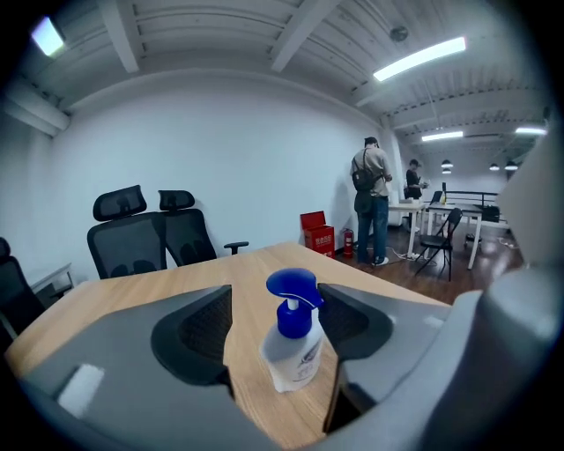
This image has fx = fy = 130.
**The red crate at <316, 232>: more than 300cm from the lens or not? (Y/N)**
N.

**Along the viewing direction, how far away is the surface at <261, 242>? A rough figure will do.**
134cm.

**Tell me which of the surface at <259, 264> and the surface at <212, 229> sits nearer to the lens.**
The surface at <259, 264>.

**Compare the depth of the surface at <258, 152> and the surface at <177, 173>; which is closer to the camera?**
The surface at <177, 173>.

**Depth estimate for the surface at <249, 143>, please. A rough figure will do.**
115cm.

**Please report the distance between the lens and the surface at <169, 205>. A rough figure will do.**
75cm.

